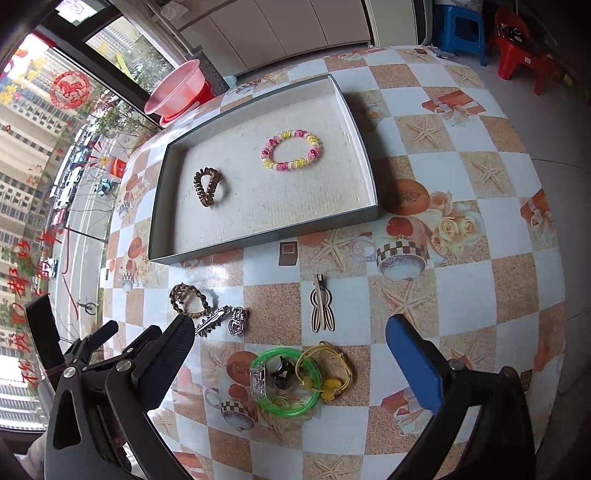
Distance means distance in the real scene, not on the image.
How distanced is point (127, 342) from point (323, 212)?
1.309 feet

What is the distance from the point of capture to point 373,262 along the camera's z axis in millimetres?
204

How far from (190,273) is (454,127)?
39.3 centimetres

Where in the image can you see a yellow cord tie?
(328,369)

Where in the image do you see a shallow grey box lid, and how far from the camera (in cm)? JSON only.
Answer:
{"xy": [258, 236], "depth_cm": 22.1}

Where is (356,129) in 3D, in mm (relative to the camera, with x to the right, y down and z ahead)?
(70, -128, 205)

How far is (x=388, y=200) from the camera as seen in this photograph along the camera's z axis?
21.1 centimetres

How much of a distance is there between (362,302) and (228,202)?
197mm

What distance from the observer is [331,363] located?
0.196 metres

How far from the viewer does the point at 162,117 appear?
0.969m

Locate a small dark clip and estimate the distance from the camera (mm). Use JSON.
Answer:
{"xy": [282, 371], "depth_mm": 195}

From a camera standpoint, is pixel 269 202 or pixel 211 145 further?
pixel 211 145

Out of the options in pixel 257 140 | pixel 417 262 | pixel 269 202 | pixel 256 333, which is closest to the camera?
pixel 417 262

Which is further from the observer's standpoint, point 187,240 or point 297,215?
point 187,240

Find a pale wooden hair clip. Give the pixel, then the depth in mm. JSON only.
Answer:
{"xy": [321, 306], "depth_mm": 210}

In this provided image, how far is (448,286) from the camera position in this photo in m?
0.171

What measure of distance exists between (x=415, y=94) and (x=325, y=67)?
6.16 inches

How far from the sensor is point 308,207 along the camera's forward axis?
0.780ft

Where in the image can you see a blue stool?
(461, 29)

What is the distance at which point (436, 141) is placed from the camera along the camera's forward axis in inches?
7.96

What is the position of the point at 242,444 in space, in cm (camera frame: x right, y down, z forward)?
(-5.7, 23.7, 20.0)

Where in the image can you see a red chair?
[521, 48]

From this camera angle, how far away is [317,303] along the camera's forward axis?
0.211m
